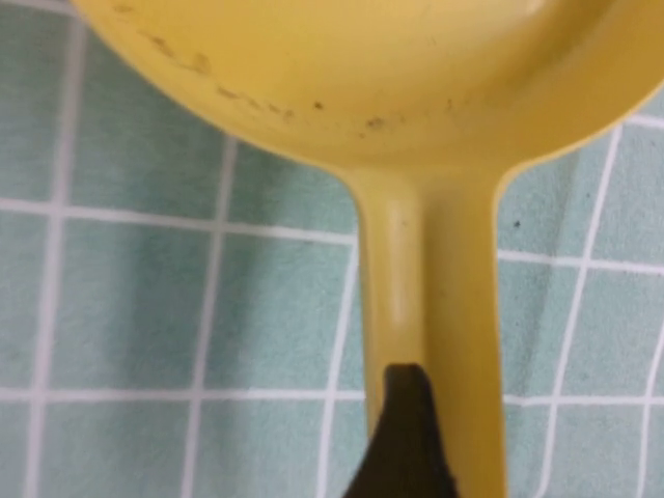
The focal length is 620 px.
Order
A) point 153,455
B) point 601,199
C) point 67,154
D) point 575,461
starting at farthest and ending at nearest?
point 575,461, point 601,199, point 153,455, point 67,154

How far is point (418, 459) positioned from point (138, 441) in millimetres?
121

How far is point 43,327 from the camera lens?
0.164 metres

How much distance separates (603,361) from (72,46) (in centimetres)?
19.1

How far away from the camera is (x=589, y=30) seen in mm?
175

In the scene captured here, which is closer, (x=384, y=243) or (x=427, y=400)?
(x=427, y=400)

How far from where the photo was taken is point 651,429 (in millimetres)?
232

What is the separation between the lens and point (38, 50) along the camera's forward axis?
15.3 cm

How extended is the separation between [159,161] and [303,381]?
0.249 ft

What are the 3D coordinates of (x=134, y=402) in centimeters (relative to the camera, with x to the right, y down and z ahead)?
(-5.4, 4.0, 17.5)

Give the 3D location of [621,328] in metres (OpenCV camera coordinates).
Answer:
(0.100, 0.024, 0.216)

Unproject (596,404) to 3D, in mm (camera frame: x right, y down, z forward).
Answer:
(94, 52, 222)

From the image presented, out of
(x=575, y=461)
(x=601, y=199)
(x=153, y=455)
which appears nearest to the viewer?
(x=153, y=455)

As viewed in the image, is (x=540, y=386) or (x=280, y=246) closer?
(x=280, y=246)

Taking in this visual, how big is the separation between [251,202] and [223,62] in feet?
0.122

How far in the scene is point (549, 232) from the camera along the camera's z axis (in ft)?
0.659

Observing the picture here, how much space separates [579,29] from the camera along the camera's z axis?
0.579 feet

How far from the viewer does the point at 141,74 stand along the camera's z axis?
6.27 inches

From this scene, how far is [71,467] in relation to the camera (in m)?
0.173

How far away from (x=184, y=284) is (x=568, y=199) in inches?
4.78

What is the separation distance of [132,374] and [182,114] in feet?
0.235

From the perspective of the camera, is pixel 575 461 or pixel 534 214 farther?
pixel 575 461

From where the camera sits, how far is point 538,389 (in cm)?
21.5
